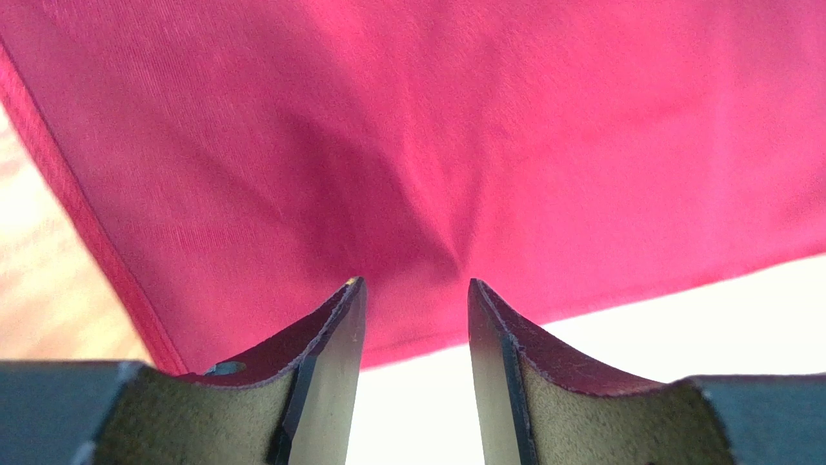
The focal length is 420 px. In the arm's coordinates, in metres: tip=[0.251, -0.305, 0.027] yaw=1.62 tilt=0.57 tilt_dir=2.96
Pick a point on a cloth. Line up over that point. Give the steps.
Cloth: pixel (560, 149)
Where the gripper would land: (411, 274)
Offset right in the image ~ 0.057 m
Offset up in the image ~ 0.047 m
Image right, in the arm's axes = (cos(yaw), sin(yaw)) = (cos(1.62), sin(1.62)) = (-0.049, 0.999)
Image up, in the arm's axes = (-sin(yaw), cos(yaw)) = (-0.999, -0.049)
Move = offset right * image right + offset up * image up = 0.057 * (-0.049, 0.999) + 0.047 * (-0.999, -0.049) = (-0.050, 0.055) m
New position = tip + move = (0.251, -0.305) + (-0.050, 0.055) = (0.201, -0.250) m
Length of the move = sqrt((-0.050)**2 + 0.055**2) = 0.074 m
Lined up before the move (within 0.02 m)? 0.074 >= 0.02, so no
